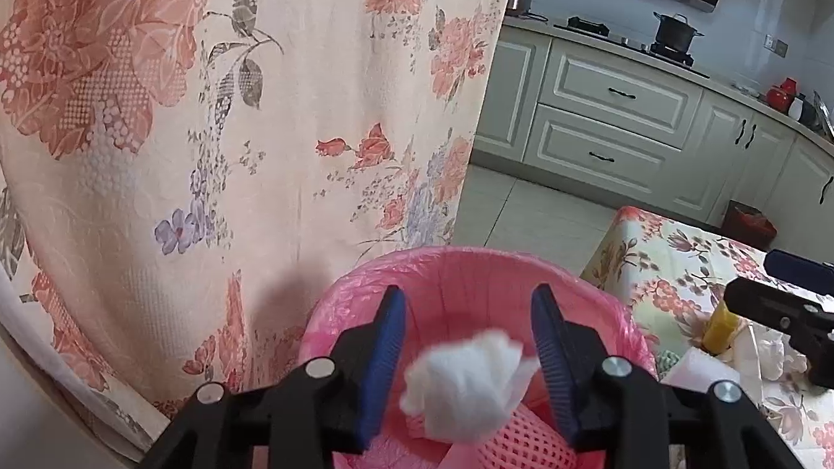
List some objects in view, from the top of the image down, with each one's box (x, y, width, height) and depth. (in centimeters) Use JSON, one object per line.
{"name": "black cooking pot", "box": [653, 12, 50, 41], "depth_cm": 155.4}
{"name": "black gas stove", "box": [554, 16, 154, 61], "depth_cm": 166.2}
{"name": "dark red trash bin", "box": [720, 200, 57, 51], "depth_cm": 142.0}

